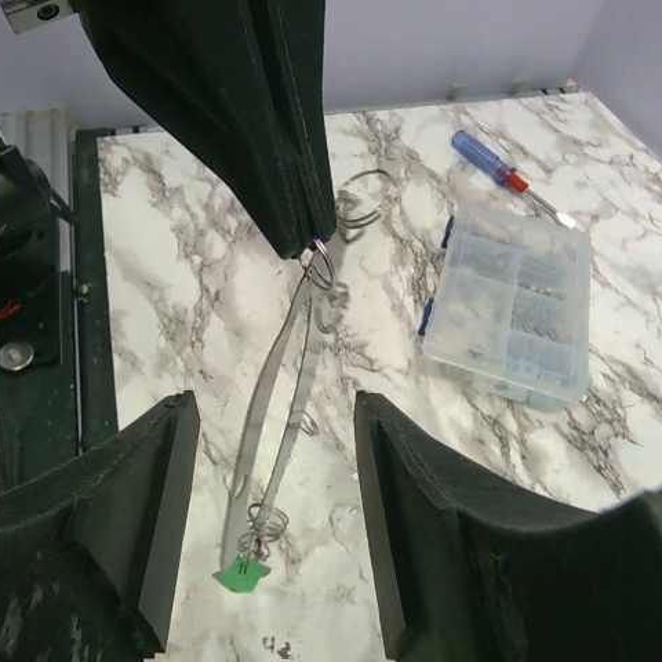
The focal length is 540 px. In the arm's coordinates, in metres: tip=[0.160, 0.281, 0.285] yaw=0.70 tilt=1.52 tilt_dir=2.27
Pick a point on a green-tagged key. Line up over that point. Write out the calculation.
Green-tagged key: pixel (240, 578)
Where the gripper would land: (256, 607)
Error right in the picture ≈ -0.012 m
Error up in the picture ≈ 0.018 m
Picture right, in the arm's axes = (cos(yaw), sin(yaw)) = (cos(0.70), sin(0.70)) = (0.765, 0.644)
Picture up, in the arm's axes = (-sin(yaw), cos(yaw)) = (-0.644, 0.765)
Move = error right × picture right + error up × picture up = -0.012 × (0.765, 0.644) + 0.018 × (-0.644, 0.765) = (-0.021, 0.006) m
Goal = tip + move = (0.160, 0.281) + (-0.021, 0.006) = (0.139, 0.287) m
Distance to move = √((-0.021)² + 0.006²) = 0.022 m
Lined up to begin with (within 0.02 m)? 0.022 ≥ 0.02, so no
